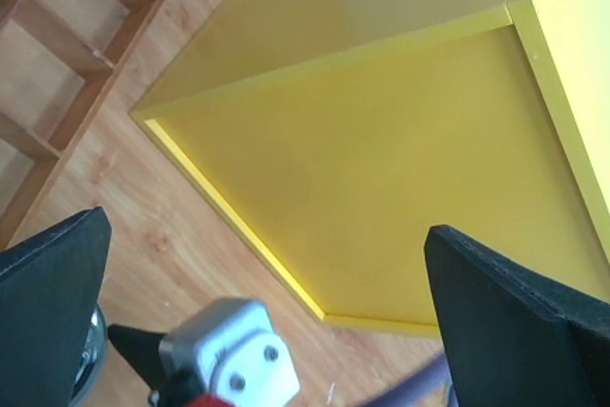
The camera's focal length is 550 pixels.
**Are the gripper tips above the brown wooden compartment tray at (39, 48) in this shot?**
No.

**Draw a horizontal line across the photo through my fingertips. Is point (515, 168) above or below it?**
Point (515, 168) appears above the fingertips in the photo.

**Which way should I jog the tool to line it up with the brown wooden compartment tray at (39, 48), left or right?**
Looks like left.

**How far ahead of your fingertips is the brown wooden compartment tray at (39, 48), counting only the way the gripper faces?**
Looks like 0.265 meters.

